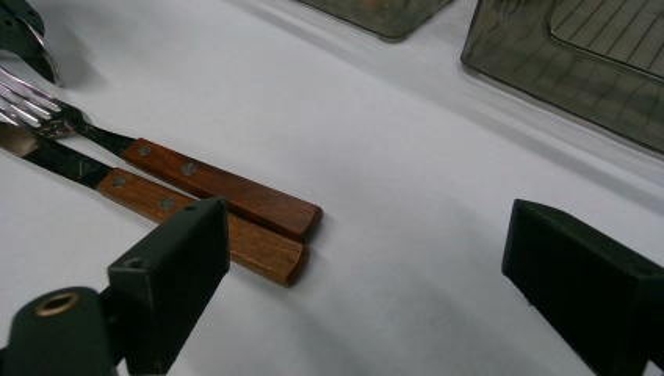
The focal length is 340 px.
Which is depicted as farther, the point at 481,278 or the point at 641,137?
the point at 641,137

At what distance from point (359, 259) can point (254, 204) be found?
46mm

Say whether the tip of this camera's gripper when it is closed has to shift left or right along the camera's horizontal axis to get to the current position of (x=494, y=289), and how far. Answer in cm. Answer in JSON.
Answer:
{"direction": "right", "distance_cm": 4.8}

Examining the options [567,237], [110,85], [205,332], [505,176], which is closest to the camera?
[567,237]

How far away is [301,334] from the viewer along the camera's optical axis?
11.3 cm

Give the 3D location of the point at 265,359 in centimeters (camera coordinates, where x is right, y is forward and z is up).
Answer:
(-2.1, 10.9, -5.5)

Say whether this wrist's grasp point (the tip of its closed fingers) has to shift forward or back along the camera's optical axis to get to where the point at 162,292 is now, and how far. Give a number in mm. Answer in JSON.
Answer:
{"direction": "back", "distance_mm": 52}

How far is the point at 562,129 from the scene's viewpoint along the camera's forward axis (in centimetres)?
15.9

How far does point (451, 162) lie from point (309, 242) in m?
0.073

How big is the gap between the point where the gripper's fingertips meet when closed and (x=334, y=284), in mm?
31

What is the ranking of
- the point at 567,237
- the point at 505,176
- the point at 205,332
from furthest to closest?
the point at 505,176, the point at 205,332, the point at 567,237

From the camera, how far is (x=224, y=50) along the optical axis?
0.689 feet

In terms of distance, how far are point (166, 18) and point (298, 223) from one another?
0.659ft

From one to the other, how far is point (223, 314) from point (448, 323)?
77 mm

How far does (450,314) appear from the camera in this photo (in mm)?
114

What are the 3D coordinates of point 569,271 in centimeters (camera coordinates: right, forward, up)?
(4.9, 6.9, -1.7)

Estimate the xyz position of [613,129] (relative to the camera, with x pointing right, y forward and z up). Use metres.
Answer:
(0.131, 0.157, 0.027)

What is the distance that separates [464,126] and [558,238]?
0.101m

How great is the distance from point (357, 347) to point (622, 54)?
0.206m

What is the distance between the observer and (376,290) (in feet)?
0.394

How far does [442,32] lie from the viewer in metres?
0.210

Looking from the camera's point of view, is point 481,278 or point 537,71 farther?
point 537,71

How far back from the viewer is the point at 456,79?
0.183 metres

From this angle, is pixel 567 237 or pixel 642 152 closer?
pixel 567 237

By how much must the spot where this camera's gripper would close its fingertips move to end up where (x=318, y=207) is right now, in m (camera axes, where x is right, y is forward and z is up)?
(-0.014, 0.020, -0.001)

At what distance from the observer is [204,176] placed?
0.142 m

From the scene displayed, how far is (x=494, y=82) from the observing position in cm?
18.0
